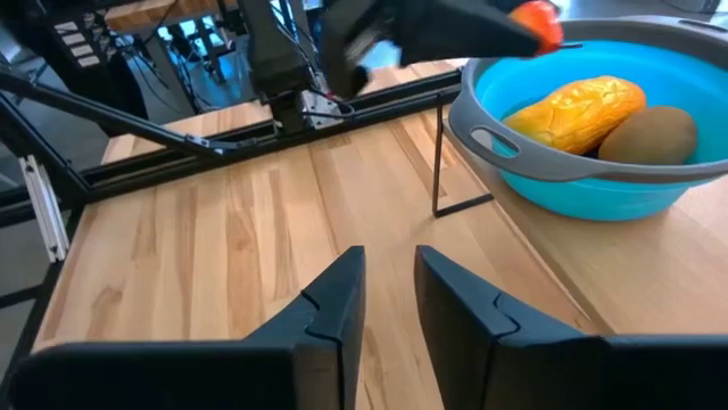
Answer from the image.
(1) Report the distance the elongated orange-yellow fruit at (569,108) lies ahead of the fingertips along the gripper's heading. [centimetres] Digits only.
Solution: 19.5
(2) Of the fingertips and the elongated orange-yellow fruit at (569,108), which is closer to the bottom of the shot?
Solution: the fingertips
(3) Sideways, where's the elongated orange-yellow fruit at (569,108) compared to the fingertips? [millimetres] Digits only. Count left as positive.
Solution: -149
